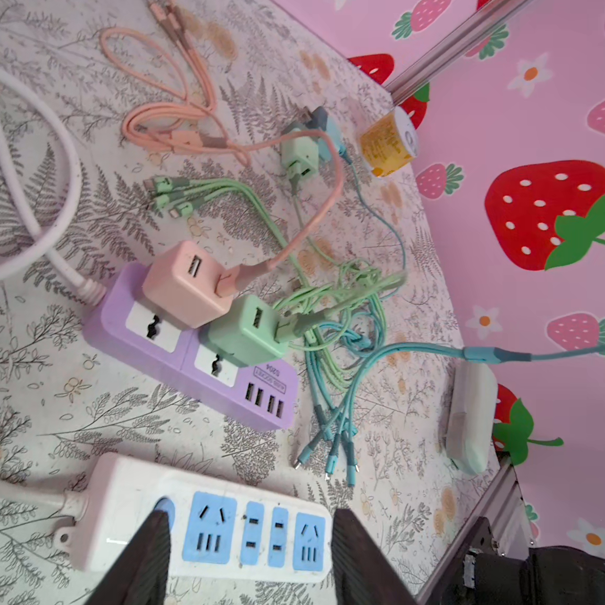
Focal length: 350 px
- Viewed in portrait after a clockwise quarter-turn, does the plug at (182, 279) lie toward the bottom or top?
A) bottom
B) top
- B
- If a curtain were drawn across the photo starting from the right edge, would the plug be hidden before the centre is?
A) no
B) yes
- A
